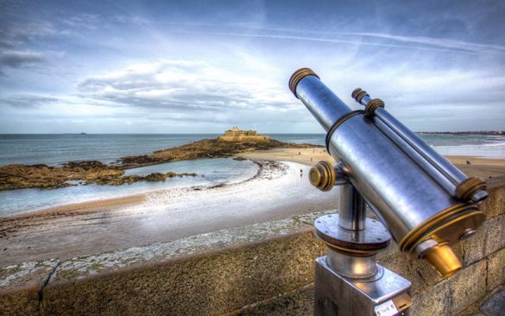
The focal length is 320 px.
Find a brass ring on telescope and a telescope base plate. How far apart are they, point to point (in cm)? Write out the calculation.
Brass ring on telescope: at (432, 224), depth: about 71.2 cm
Telescope base plate: at (352, 237), depth: about 100.8 cm
Offset in the image plane: about 13.5 cm
Depth offset = 100.8 - 71.2 = 29.6 cm
Total distance = sqrt(offset in the image plane^2 + depth offset^2) = sqrt(13.5^2 + 29.6^2) = 32.5 cm
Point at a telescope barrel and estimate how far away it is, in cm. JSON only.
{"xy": [393, 175], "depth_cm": 81.7}
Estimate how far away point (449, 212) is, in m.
0.713
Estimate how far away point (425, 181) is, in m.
0.781
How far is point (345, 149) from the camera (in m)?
0.954
